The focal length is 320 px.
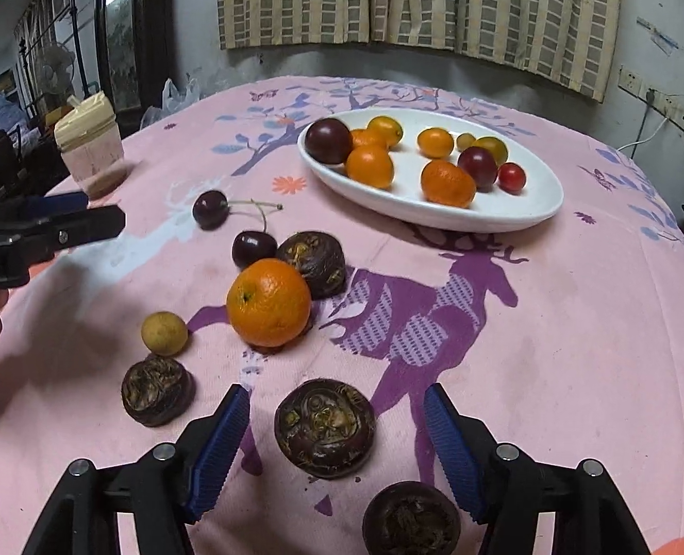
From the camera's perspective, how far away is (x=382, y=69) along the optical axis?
952mm

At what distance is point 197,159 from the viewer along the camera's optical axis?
0.325m

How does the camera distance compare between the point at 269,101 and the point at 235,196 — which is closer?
the point at 235,196

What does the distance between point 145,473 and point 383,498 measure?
3.09 inches

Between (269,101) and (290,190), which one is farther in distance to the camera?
(269,101)

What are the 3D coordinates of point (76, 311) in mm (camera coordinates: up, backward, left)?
(-19, -169, 191)

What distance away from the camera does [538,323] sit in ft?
0.530

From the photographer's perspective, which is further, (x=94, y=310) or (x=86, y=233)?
(x=94, y=310)

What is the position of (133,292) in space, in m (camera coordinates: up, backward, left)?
(-0.007, -0.182, 0.140)

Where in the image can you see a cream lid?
(86, 120)

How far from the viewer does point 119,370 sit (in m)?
0.140

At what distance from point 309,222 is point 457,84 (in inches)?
38.91

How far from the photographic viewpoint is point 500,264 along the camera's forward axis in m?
0.196

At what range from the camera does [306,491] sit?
4.12 inches

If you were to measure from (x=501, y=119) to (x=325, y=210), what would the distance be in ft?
1.434

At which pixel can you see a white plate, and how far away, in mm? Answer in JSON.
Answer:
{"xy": [439, 215], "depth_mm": 186}

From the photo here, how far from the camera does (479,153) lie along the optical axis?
0.803ft

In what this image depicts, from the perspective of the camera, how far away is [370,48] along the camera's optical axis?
90.9 centimetres

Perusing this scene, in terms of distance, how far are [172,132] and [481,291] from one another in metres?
0.482

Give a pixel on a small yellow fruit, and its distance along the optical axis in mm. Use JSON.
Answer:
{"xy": [164, 333], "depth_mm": 140}
